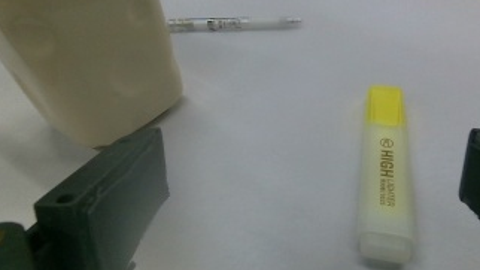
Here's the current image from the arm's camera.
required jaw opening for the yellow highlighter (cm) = 2.4
